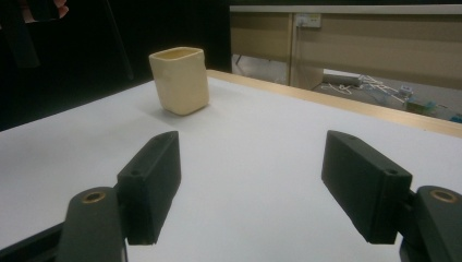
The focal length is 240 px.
[request] Camera-wise, the wall socket or the cup, which is closer?
[reply] I'd say the cup.
[request] How wide should I open the fingers to get around the cup, in centimetres?
[reply] Maybe 9.6 centimetres.
